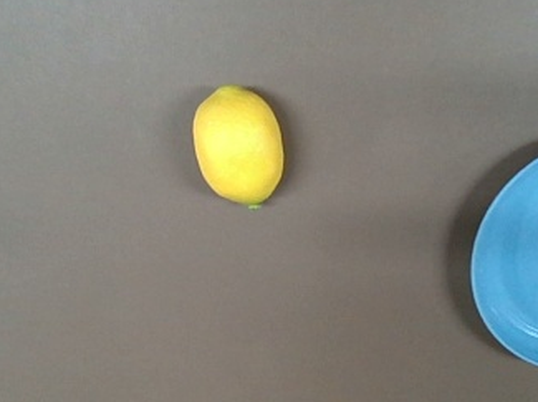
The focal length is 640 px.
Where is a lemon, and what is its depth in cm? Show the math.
Position in the image: (235, 126)
Opposite edges: (231, 87), (245, 203)
Span in the image = √((245 − 231)² + (203 − 87)²) = 117 px
Actual span ≈ 8.3 cm
Depth = focal length × actual span ÷ span in the image = 640 × 8.3 ÷ 117 = 45.4 cm
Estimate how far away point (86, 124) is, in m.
0.496
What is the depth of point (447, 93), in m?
0.485
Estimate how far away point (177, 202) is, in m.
0.515
